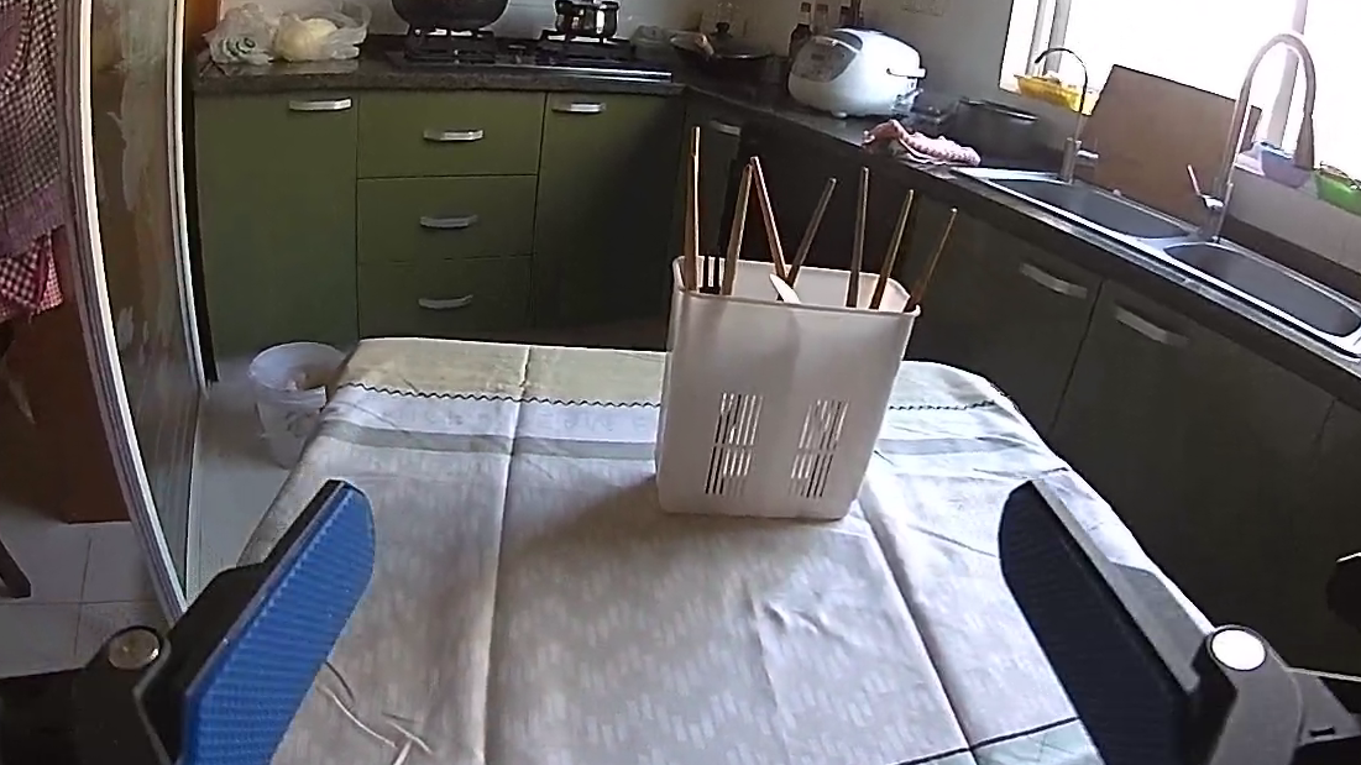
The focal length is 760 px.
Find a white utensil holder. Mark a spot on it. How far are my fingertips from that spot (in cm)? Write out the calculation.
Where the fingertips would meet: pixel (683, 478), depth: about 13.1 cm
White utensil holder: pixel (776, 393), depth: about 44.2 cm
Ahead = object depth - fingertip depth = 44.2 - 13.1 = 31.1 cm
Right of the fingertips: about 5.4 cm
Down from the fingertips: about 3.2 cm
Straight-line distance = sqrt(ahead^2 + right^2 + down^2) = sqrt(31.1^2 + 5.4^2 + 3.2^2) = 31.7 cm
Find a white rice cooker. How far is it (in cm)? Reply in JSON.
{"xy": [852, 69], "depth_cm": 169.6}
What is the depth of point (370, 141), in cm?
166.0
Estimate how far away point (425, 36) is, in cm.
192.3
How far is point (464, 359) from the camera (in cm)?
62.3
